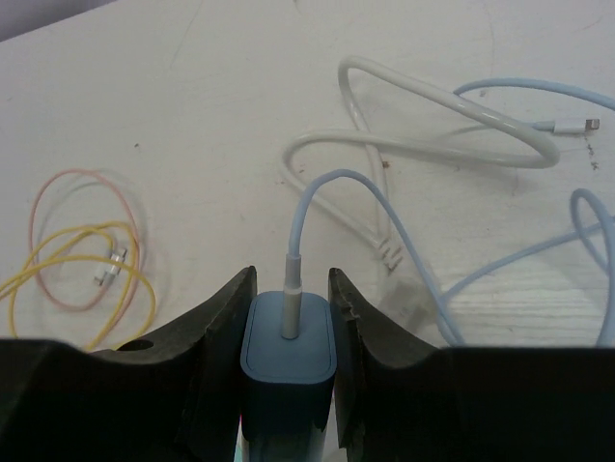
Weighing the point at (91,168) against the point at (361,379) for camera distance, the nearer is the point at (361,379).
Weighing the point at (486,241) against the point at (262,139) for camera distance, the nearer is the point at (486,241).
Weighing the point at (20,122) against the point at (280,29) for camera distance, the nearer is the point at (280,29).
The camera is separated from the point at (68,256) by 295 mm.
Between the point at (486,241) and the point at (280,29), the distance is 222 mm.
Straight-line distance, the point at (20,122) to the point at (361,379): 453 mm.
